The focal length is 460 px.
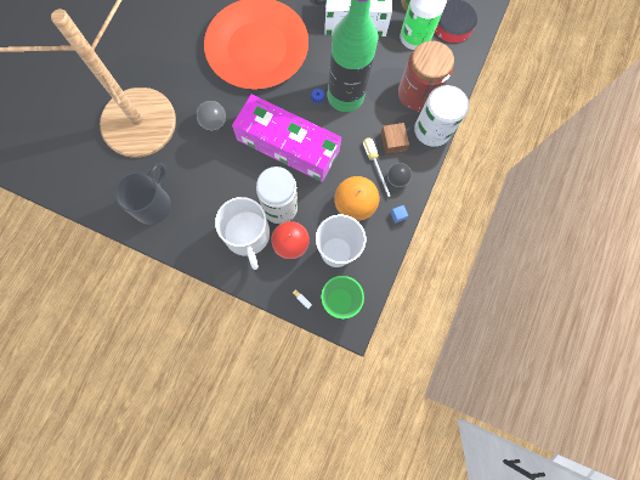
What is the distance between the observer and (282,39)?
96.7 centimetres

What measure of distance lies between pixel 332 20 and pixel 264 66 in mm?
165

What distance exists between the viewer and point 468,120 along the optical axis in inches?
71.23

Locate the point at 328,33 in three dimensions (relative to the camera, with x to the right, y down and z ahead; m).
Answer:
(0.018, -0.436, 0.972)

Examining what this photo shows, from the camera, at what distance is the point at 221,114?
2.896 ft

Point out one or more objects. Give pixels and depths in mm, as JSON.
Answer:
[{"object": "bottle", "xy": [424, 11], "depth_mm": 864}, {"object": "cup", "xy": [343, 297], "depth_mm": 852}, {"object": "ball", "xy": [398, 174], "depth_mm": 865}]

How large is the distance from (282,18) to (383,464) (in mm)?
1351

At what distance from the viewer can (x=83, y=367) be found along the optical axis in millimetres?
1564

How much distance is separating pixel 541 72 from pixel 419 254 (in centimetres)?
90.4

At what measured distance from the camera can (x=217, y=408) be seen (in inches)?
61.01

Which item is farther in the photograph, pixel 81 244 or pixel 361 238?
pixel 81 244

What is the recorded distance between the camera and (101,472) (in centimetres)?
149.5

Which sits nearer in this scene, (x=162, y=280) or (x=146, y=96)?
(x=146, y=96)

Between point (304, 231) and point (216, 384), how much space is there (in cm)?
95.0

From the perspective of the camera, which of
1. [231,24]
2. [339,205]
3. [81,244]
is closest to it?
[339,205]

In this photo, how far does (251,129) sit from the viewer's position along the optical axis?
0.851 meters

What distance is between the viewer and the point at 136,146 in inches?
35.21

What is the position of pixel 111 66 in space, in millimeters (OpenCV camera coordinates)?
(-438, -364, 947)
